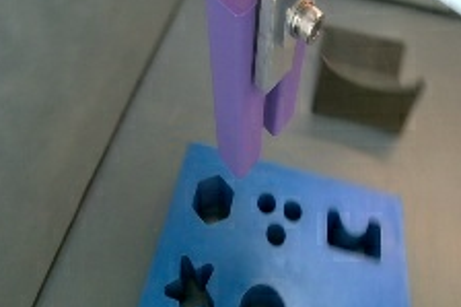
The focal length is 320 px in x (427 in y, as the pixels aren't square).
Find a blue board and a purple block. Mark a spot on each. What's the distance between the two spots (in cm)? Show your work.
Blue board: at (317, 262), depth ≈ 29.7 cm
Purple block: at (243, 110), depth ≈ 15.6 cm
Offset across the image ≈ 12.8 cm
Depth offset = 29.7 - 15.6 = 14.1 cm
Distance = sqrt(offset across the image^2 + depth offset^2) = sqrt(12.8^2 + 14.1^2) = 19.0 cm
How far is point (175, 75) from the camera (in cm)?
48.8
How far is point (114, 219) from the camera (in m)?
0.376
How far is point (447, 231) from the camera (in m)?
0.361
